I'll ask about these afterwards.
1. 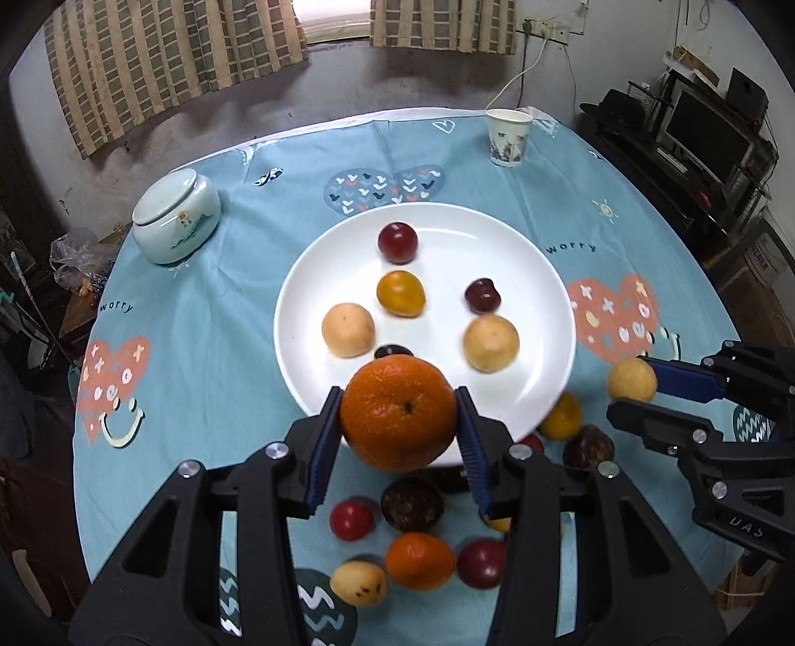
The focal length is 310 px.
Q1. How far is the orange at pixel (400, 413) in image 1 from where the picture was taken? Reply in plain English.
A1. Around 9.4 centimetres.

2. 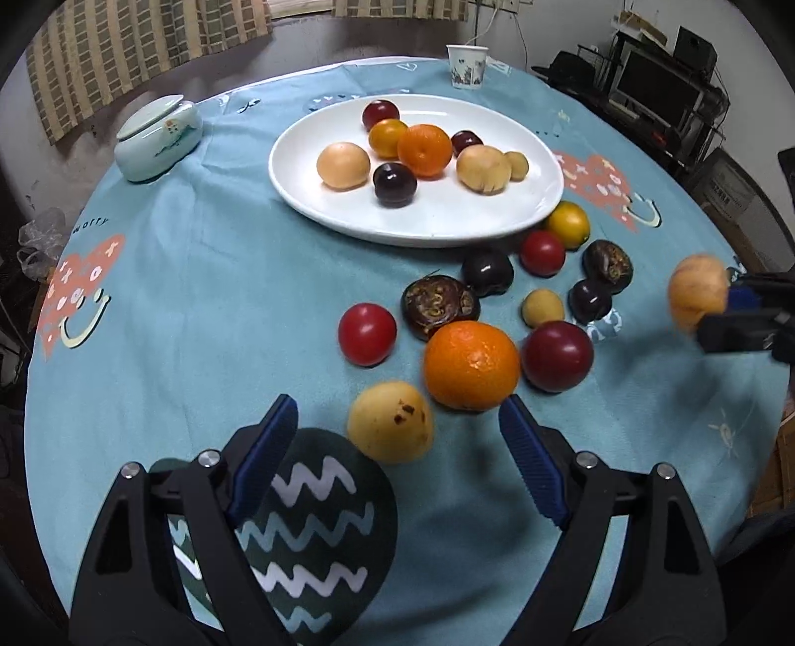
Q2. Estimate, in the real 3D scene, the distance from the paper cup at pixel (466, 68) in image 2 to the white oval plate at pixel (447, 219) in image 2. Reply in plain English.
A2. The distance is about 38.0 centimetres.

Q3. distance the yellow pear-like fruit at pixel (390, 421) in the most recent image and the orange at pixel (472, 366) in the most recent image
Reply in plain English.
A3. The distance is about 4.0 centimetres.

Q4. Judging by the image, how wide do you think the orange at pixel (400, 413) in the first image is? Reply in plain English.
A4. Maybe 4.0 centimetres.

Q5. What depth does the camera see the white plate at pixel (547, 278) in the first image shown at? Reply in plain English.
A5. Estimated at 25.9 centimetres.

